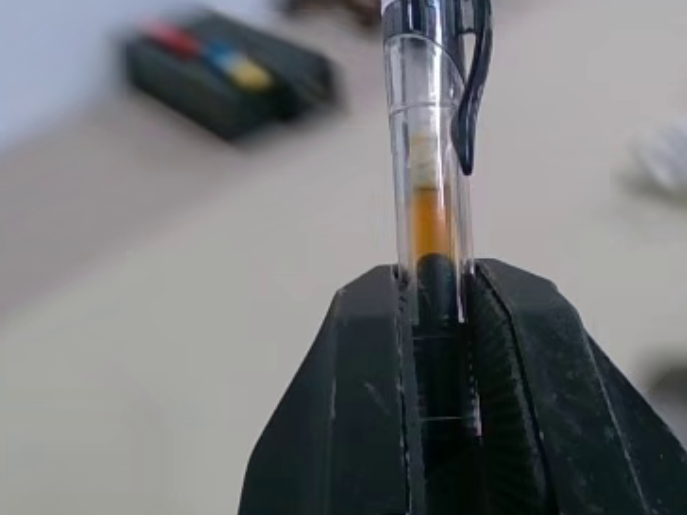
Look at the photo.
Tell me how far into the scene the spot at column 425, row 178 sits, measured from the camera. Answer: Approx. 3.9 inches
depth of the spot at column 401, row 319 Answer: Approx. 3.3 inches
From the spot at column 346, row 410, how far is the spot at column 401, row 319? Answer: Approx. 0.7 inches
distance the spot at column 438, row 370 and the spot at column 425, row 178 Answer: Approx. 1.1 inches
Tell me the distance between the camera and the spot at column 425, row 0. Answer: Approx. 4.5 inches
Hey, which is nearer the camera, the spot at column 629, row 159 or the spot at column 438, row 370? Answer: The spot at column 438, row 370
